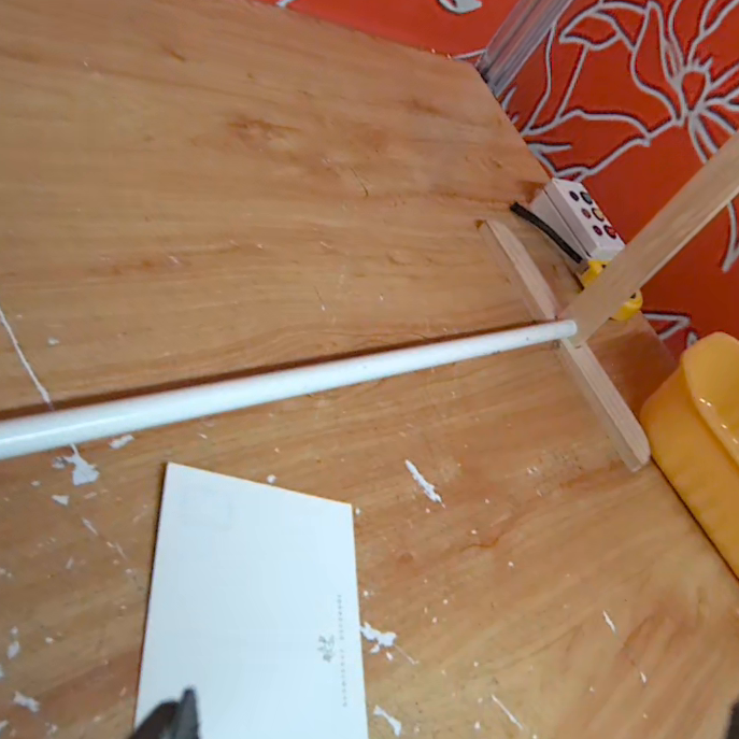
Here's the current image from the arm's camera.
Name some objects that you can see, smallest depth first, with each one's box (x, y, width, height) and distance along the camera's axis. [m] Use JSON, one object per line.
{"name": "wooden post stand", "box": [481, 218, 170, 252], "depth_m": 0.558}
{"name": "white power strip", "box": [529, 179, 96, 82], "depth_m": 0.677}

